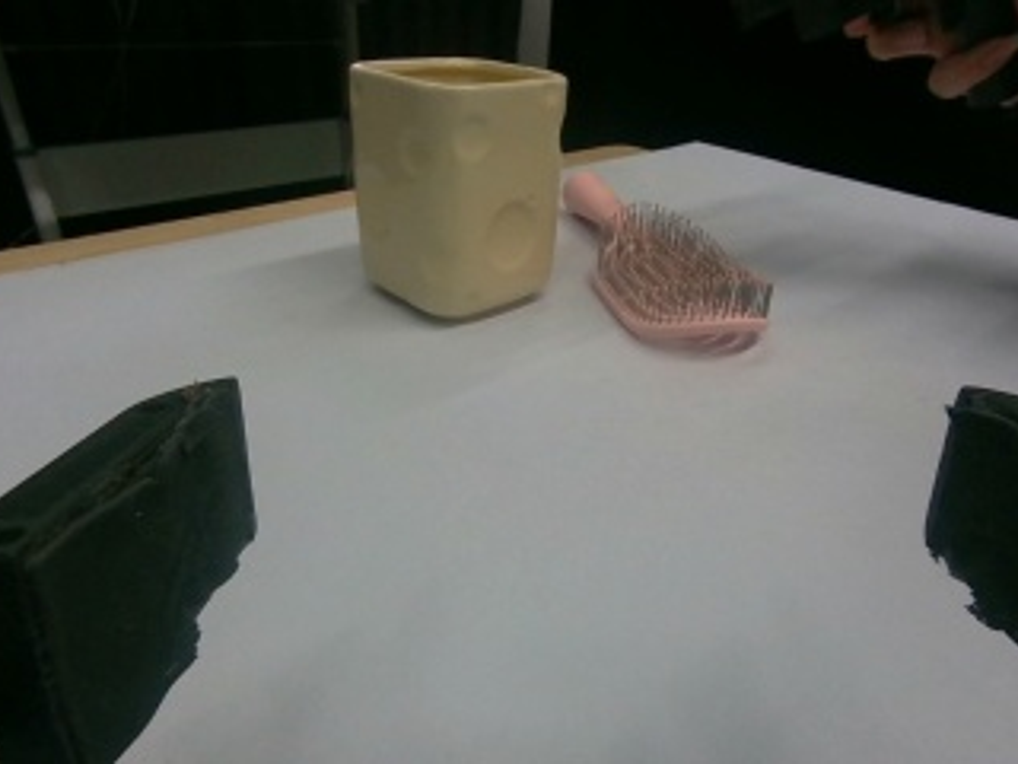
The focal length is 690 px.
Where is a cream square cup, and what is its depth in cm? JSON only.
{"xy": [456, 119], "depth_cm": 28.6}
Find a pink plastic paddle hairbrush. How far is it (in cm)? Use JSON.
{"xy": [685, 297], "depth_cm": 35.3}
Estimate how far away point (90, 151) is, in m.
1.483
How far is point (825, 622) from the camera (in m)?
0.196
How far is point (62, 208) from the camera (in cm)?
150.7
